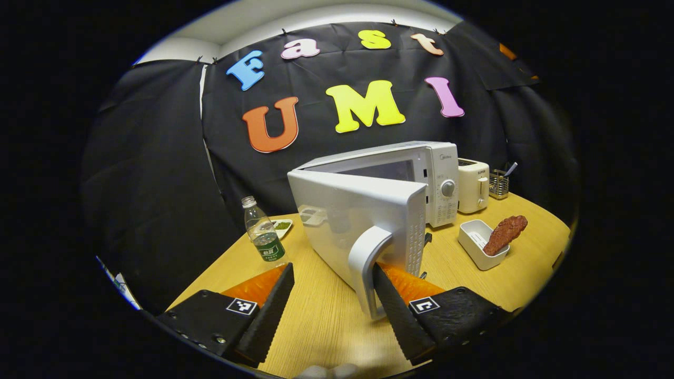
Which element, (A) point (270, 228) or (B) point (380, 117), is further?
(B) point (380, 117)

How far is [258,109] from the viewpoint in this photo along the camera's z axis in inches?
26.69

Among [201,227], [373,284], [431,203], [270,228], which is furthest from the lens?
[201,227]

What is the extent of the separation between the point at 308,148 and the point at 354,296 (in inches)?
26.62

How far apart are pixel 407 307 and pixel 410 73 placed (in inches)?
39.05

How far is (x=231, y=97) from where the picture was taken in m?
0.645

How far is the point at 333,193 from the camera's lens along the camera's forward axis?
0.190m

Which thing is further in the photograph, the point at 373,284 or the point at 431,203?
the point at 431,203

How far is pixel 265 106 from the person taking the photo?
2.222 ft

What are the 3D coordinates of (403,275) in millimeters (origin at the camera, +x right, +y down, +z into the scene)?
(50, 69, 104)

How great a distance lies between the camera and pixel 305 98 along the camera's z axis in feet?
2.218

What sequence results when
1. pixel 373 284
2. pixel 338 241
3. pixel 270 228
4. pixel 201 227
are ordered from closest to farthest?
pixel 373 284
pixel 338 241
pixel 270 228
pixel 201 227

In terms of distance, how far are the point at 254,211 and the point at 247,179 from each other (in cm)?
54.2

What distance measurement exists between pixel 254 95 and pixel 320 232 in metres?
0.849

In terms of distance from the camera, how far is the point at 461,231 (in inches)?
11.75

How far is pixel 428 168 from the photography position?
1.113ft

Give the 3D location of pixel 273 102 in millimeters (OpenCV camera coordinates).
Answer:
(-306, -501, 675)

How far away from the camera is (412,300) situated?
7.2 centimetres

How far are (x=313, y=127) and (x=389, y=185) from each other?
0.684m

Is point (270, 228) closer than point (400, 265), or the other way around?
point (400, 265)

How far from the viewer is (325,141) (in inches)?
28.67

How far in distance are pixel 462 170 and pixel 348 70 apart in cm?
72.5

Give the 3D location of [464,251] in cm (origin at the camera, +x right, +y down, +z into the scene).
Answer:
(28.5, 14.7, 27.0)
